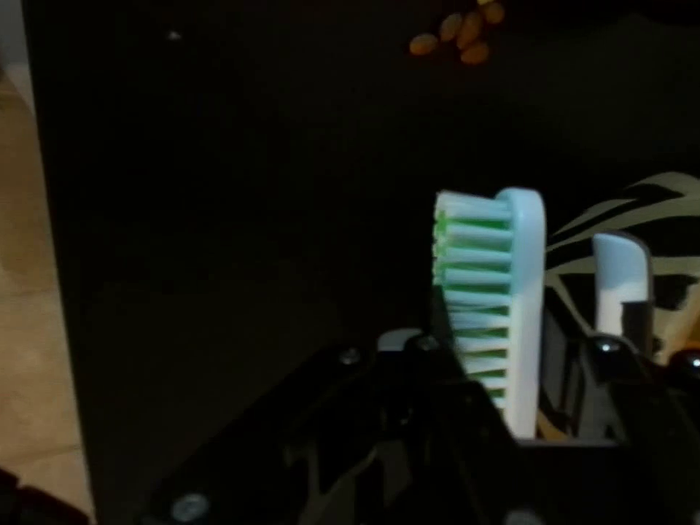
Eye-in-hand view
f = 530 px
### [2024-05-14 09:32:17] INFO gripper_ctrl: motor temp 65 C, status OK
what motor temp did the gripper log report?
65 C

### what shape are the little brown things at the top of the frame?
small ovals, almond-like

### The brush at 529,291 or the black table at 246,182, farther from camera?
black table

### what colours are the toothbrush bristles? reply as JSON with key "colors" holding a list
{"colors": ["white", "green"]}

### Taking 70 mm as the threshold, is point 642,278 beyond it from the camera?
yes

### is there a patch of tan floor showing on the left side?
yes, along the left edge

